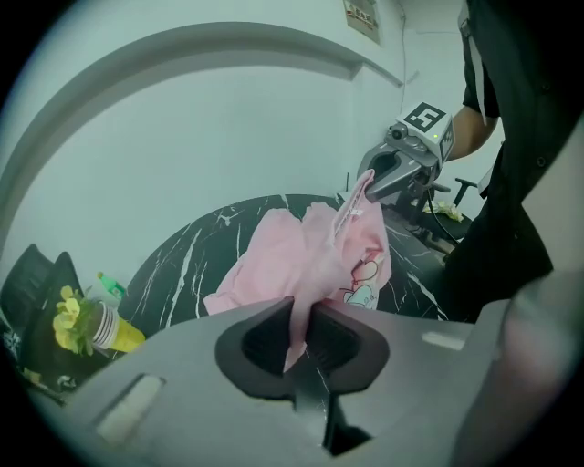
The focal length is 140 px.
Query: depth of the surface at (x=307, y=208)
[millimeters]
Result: 432 millimeters.
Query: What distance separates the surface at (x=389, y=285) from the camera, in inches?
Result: 8.3 inches.
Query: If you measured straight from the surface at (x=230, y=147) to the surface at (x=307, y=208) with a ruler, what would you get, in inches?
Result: 20.8 inches.
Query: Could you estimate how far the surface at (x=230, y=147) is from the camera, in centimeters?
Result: 59.6 centimeters.
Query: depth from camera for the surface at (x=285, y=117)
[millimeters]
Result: 642 millimeters.
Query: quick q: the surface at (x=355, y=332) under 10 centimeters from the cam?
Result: Yes.
